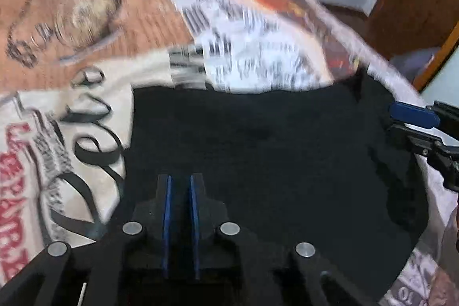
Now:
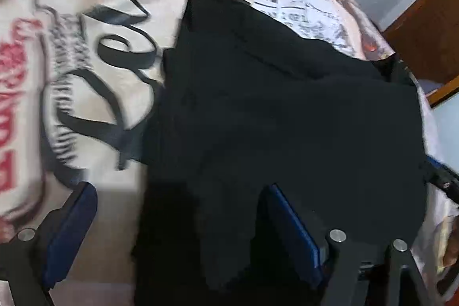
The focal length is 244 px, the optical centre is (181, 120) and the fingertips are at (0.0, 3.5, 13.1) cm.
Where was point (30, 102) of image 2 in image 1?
[31, 207]
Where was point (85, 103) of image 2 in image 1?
[70, 204]
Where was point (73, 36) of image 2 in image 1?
[54, 142]
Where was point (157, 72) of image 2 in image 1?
[121, 168]
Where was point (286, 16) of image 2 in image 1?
[241, 66]
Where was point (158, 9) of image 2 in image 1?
[117, 103]
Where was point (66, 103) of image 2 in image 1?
[57, 205]
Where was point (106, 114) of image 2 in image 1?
[86, 212]
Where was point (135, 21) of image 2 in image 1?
[101, 116]
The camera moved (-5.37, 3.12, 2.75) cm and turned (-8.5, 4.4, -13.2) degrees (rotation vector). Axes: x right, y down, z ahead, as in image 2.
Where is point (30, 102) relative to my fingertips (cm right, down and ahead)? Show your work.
In image 1: (31, 207)
Lens distortion: too large to triangulate
Depth by eye: about 14.7 cm
Right of the camera: about -10.5 cm
Down from the camera: about -1.3 cm
From the fingertips = (right, down, depth) - fingertips = (-10.5, -1.3, 14.7) - (0.0, 3.5, 13.1) = (-10.5, -4.8, 1.6) cm
Would closing now pinch that exact spot? no
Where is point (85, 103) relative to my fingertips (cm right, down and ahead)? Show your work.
In image 1: (70, 204)
Lens distortion: too large to triangulate
Depth by eye: about 15.8 cm
Right of the camera: about -6.6 cm
Down from the camera: about -1.2 cm
From the fingertips = (right, down, depth) - fingertips = (-6.6, -1.2, 15.8) - (0.0, 3.5, 13.1) = (-6.6, -4.7, 2.7) cm
Would closing now pinch that exact spot? no
